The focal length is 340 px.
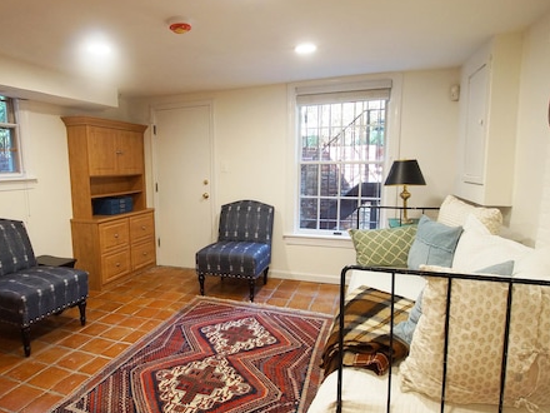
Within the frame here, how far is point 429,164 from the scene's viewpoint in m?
3.88

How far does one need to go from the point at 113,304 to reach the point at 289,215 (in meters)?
2.23

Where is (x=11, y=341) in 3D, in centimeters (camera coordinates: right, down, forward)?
(-218, 112, 258)

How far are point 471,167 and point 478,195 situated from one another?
0.34 meters

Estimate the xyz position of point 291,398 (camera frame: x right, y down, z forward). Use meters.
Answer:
(0.09, 1.16, 2.09)

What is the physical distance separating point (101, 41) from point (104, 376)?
240 centimetres

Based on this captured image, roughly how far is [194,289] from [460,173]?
3.00m

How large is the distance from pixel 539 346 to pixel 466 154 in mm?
2481

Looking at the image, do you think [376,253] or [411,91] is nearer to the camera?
[376,253]

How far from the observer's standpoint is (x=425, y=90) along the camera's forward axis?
12.4 feet

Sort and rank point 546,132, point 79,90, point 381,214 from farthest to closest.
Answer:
1. point 381,214
2. point 79,90
3. point 546,132

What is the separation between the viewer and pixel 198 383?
2166mm

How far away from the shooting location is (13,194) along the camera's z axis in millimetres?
3104

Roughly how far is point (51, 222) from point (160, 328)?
5.96 feet

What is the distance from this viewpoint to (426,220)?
2.94 metres

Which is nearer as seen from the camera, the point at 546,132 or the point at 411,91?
the point at 546,132

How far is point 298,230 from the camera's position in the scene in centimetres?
433

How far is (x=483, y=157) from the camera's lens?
9.40 ft

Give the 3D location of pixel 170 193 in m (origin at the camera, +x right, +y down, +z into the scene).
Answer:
(-1.48, -0.18, 4.66)

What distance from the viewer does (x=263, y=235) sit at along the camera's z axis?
411cm

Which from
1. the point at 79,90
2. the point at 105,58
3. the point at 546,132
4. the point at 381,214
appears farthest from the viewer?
the point at 381,214

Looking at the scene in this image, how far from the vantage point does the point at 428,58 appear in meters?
3.35

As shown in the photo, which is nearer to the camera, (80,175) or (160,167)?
(80,175)
